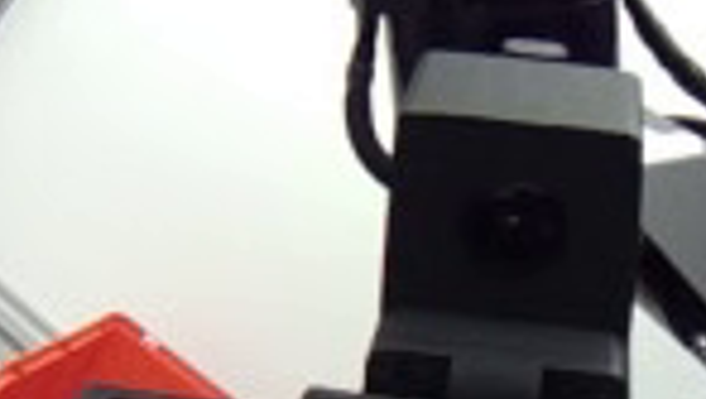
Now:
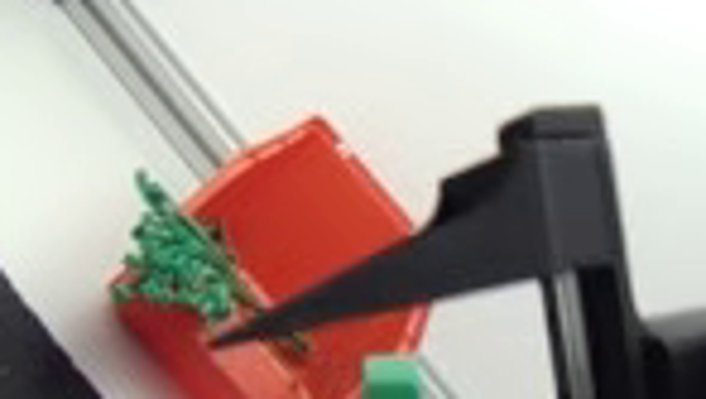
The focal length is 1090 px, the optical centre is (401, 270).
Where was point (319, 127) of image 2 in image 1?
[120, 324]
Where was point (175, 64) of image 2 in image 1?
out of view
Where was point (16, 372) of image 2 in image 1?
out of view
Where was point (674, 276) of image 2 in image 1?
hidden
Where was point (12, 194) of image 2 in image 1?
out of view
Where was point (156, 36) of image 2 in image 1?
out of view
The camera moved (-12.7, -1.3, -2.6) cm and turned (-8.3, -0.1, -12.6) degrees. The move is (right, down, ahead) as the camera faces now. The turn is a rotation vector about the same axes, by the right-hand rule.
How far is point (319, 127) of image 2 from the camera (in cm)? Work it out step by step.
Same point in image 1: (120, 324)
Lens distortion: small
Without the rotation = (120, 324) rotated by (8.3, 0.1, 12.6) degrees = (132, 104)
Parallax in x = 132 - 319 = -187 px
Pixels from centre = 132 - 401 = -269 px
Depth = (focal length * move right - pixels from centre * move ahead) / parallax = (1090 * (-12.7) - (-269) * (-2.6)) / (-187) = (-13843 - 699.4) / (-187) = -14542.4 / (-187) = 77.8 cm
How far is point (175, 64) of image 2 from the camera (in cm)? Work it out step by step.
Same point in image 1: out of view, so can't triangulate
Depth by eye ~ 86.7 cm
